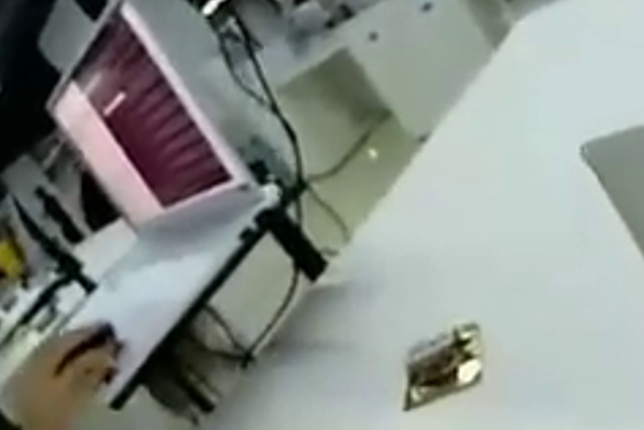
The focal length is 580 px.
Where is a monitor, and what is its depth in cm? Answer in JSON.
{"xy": [134, 123], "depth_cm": 62.9}
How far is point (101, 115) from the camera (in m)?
0.666
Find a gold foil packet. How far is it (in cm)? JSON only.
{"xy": [446, 363], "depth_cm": 40.6}
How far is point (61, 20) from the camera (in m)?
4.172
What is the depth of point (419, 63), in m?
2.736
